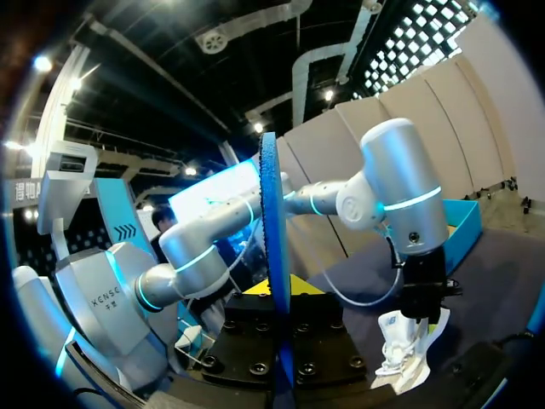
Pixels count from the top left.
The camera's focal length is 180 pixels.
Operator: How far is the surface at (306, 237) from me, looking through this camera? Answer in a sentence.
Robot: In this image, the depth of the surface at (306, 237) is roughly 210.3 cm.
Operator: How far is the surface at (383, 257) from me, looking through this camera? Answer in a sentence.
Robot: In this image, the depth of the surface at (383, 257) is roughly 76.2 cm.
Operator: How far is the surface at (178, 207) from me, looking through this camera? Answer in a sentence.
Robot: In this image, the depth of the surface at (178, 207) is roughly 164.2 cm.
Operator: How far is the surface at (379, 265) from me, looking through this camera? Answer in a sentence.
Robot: In this image, the depth of the surface at (379, 265) is roughly 72.8 cm.
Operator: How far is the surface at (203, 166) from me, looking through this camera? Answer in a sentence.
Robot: In this image, the depth of the surface at (203, 166) is roughly 511.0 cm.
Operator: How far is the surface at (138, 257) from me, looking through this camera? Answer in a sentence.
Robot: In this image, the depth of the surface at (138, 257) is roughly 41.9 cm.
